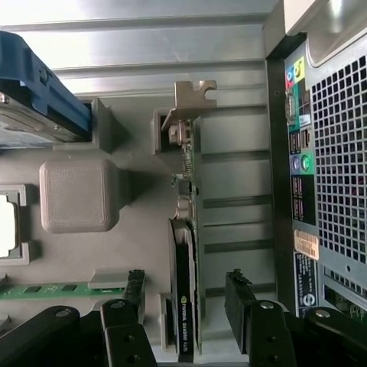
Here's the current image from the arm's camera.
Calculate the distance from the gpu @ (185, 230) to the point at (66, 154). Tell me briefly. Just about 12.7 cm.
Distance of the pale metal end bracket @ (189, 103) from the lens? Tell me briefly. Roughly 13.7 cm.
Depth reading at the gpu @ (185, 230)? Tell me briefly. 18.7 cm from the camera.
depth from camera for the holder @ (78, 195)
Tell me briefly. Somewhere near 11.5 cm.
Which one is closer up, the point at (346, 34) or the point at (208, 222)? Tell me briefly. Going with the point at (346, 34).
